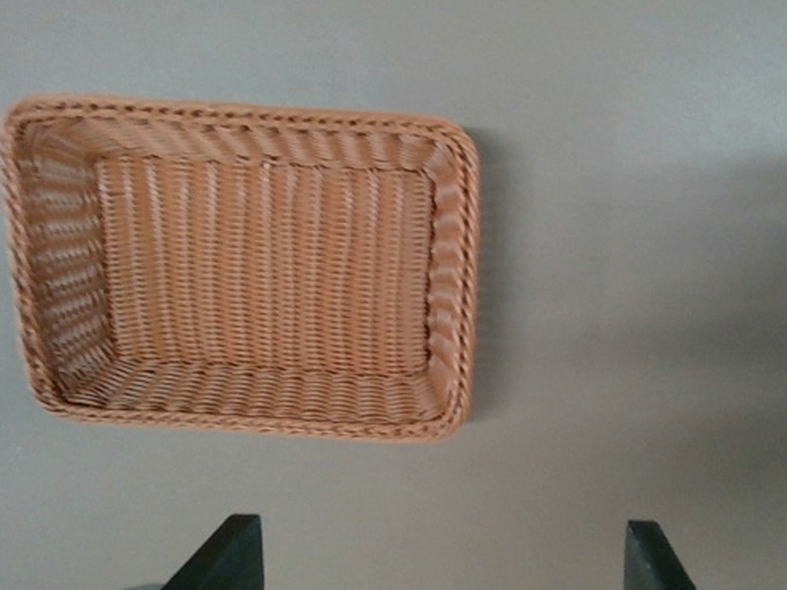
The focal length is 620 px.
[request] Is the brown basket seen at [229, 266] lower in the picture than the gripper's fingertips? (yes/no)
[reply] no
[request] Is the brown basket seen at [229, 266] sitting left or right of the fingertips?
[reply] left
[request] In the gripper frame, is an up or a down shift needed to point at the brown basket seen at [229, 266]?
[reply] up
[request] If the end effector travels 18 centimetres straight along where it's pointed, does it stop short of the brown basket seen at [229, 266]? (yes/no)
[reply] yes
